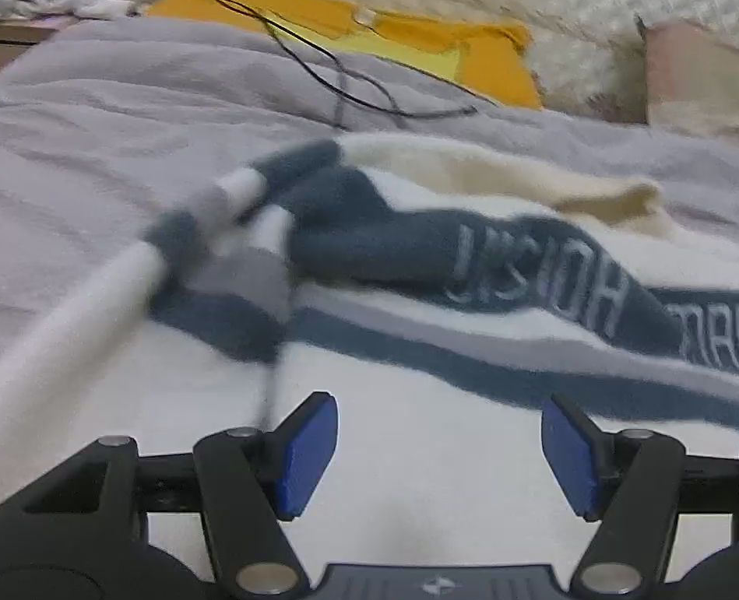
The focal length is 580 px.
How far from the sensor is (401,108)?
638 mm

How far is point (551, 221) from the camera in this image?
0.404 metres

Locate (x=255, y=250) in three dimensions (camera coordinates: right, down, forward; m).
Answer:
(-0.071, -0.030, 0.354)

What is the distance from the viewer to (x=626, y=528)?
68 mm

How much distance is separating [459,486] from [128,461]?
0.194 m

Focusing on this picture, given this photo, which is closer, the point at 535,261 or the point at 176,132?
the point at 535,261

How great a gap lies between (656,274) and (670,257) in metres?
0.036

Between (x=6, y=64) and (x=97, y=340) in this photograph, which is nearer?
(x=97, y=340)

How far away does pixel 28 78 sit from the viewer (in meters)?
0.535

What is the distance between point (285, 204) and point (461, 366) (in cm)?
16.0

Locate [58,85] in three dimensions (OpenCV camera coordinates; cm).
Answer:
(-33.9, -22.0, 52.4)

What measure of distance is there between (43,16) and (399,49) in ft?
1.932

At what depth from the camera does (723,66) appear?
0.866 metres

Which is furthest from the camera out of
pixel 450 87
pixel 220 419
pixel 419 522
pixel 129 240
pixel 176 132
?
pixel 450 87

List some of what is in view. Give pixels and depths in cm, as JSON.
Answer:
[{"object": "grey bed", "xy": [14, 218], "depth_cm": 34.7}, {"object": "cream sweater", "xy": [598, 319], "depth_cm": 38.5}]

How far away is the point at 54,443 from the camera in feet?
0.788

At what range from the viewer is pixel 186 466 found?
0.306 feet

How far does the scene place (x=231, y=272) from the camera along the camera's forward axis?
35.1 cm
